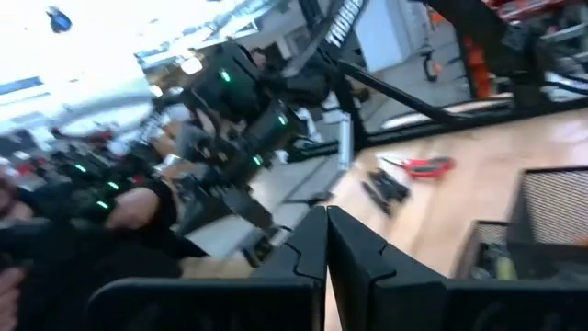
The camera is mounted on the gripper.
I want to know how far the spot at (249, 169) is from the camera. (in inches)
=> around 14.0 in
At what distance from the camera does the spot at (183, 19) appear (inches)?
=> around 161.8 in
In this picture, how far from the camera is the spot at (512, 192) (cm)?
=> around 39.9 cm
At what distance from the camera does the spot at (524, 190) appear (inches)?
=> around 10.6 in
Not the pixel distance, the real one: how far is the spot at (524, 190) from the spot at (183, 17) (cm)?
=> around 471.1 cm
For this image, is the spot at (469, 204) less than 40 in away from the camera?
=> yes
